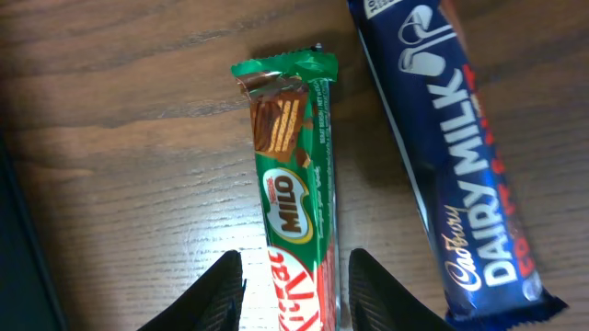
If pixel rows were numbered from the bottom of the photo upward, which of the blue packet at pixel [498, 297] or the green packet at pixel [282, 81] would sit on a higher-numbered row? the green packet
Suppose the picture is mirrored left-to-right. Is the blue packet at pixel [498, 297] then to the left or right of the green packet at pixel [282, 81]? left
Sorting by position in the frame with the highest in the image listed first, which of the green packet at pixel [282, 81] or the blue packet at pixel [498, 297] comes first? the green packet
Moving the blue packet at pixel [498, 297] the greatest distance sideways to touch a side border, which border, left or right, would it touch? left
